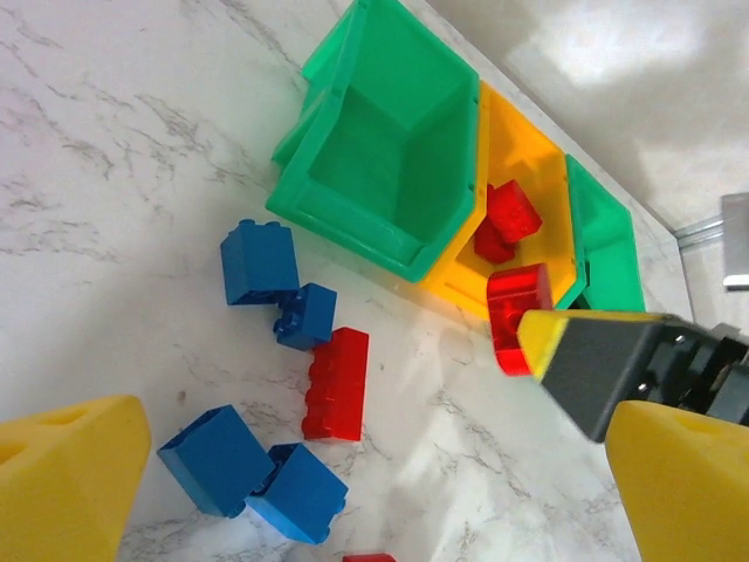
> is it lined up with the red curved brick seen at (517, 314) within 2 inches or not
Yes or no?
no
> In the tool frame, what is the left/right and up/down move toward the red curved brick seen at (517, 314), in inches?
right by 2.9 inches, then down by 2.5 inches
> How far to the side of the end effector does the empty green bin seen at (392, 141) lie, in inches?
right by 0.4 inches
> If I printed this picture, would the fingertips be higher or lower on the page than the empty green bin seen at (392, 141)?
lower
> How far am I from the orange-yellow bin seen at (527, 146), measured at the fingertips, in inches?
15.2 inches
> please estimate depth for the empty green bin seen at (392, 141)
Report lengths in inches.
15.8 inches
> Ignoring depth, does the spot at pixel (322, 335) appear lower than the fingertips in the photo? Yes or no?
no
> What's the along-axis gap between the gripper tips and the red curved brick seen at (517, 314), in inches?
5.4 inches
